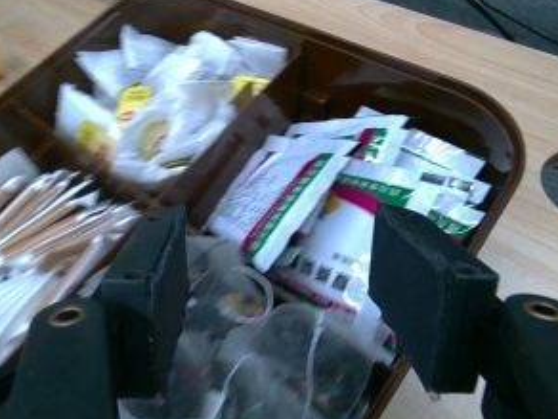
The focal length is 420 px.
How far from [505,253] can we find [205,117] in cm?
17.1

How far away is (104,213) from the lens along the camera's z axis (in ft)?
0.684

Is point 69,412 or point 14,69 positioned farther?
point 14,69

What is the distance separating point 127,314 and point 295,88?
201 mm

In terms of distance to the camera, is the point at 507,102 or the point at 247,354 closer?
the point at 247,354

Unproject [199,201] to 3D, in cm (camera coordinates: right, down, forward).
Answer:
(-4.1, -0.4, 21.2)

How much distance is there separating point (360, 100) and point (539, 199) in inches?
4.27

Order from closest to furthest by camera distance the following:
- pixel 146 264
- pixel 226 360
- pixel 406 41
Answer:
pixel 146 264, pixel 226 360, pixel 406 41

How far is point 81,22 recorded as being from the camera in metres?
0.357

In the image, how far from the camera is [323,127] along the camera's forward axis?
238 mm

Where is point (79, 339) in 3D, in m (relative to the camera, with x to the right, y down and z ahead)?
(-0.029, 0.019, 0.059)

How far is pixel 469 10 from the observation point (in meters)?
1.220

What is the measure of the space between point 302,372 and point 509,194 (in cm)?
10.5

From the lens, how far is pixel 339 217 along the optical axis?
0.622 ft

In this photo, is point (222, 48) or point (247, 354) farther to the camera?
point (222, 48)

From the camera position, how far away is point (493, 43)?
29.1 centimetres

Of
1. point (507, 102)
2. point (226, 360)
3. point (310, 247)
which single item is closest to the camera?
point (226, 360)

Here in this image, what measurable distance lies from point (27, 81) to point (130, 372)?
0.232 meters

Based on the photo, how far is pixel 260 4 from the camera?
0.338 m

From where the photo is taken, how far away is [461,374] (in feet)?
0.252

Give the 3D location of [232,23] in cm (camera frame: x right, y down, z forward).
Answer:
(-2.9, -11.5, 25.4)

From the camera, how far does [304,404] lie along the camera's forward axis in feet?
0.472

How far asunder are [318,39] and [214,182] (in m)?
0.095
